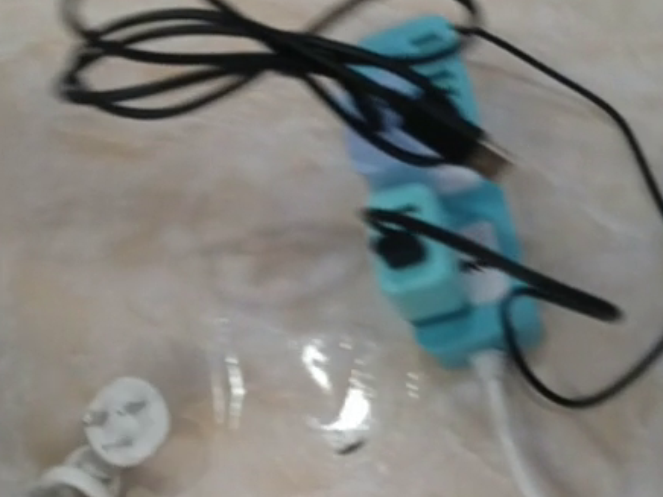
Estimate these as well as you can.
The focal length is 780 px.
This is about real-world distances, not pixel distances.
Straight-line distance, point 294,63 to point 517,140: 149 mm.
The distance separating point 268,250 and point 441,452 is roughly 123 mm.
Point 379,496 is at a depth of 308 mm.
From the viewpoint of this photo, point 517,140 is 363 mm away.
Along the camera's viewing axis, point 517,66 is 381 mm out.
The distance from point 379,496 to point 517,66 is 219 mm.
